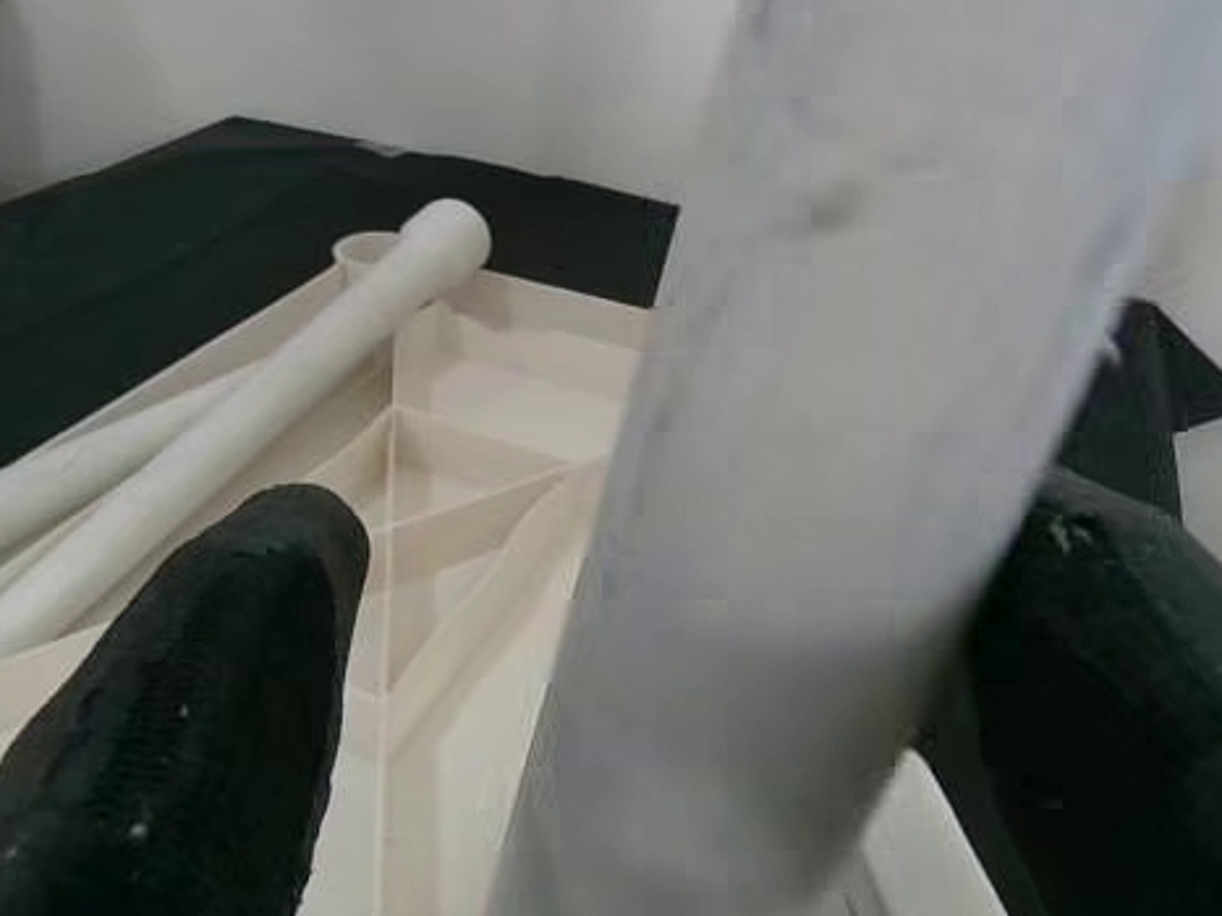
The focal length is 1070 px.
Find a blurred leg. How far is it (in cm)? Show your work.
Pixel: (872, 420)
Endpoints: (669, 260), (1055, 446)
Apparent size = sqrt((1055 - 669)^2 + (446 - 260)^2) = 428 px
Actual size ≈ 3.0 cm
Distance = focal length * actual size / apparent size = 1070 * 3.0 / 428 = 7.5 cm
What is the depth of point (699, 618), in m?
0.08
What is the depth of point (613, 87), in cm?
83.7
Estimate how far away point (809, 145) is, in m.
0.07
